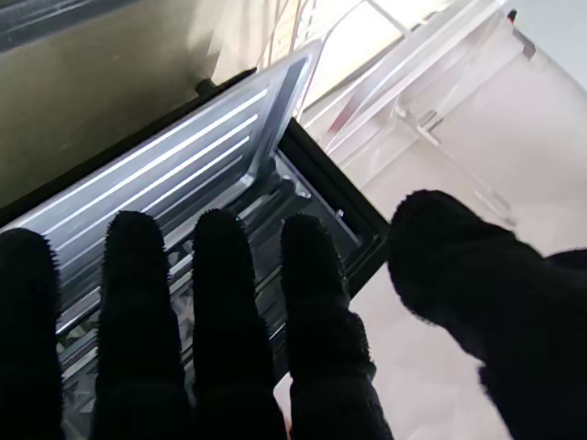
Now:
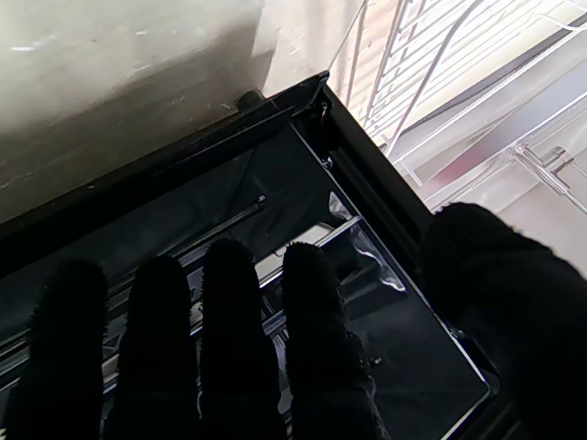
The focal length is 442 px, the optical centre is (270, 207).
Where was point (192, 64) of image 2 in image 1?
[173, 65]
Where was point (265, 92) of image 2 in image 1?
[214, 80]
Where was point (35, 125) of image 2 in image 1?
[89, 106]
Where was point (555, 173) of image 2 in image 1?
[430, 130]
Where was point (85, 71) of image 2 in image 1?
[120, 73]
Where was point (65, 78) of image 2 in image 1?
[110, 78]
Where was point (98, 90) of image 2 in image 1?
[124, 83]
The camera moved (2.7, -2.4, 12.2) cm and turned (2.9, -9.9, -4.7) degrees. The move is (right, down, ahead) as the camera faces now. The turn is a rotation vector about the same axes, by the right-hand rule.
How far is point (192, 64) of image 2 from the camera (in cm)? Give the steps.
Same point in image 1: (173, 65)
Lens distortion: small
Corrected for the turn = (173, 65) rotated by (-2.9, 9.9, 4.7) degrees = (262, 88)
Disparity in x = 262 - 192 = 70 px
Pixels from centre = 262 - 270 = -8 px
Depth = (focal length · move right - pixels from centre · move ahead) / disparity = (442 · 2.7 - (-8) · 12.2) / 70 = (1193.4 - (-97.6)) / 70 = 1291 / 70 = 18.4 cm
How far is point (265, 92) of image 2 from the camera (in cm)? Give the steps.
Same point in image 1: (214, 80)
Lens distortion: small
Corrected for the turn = (214, 80) rotated by (-2.9, 9.9, 4.7) degrees = (300, 104)
Disparity in x = 300 - 265 = 35 px
Pixels from centre = 300 - 270 = 30 px
Depth = (focal length · move right - pixels from centre · move ahead) / disparity = (442 · 2.7 - 30 · 12.2) / 35 = (1193.4 - 366) / 35 = 827.4 / 35 = 23.6 cm
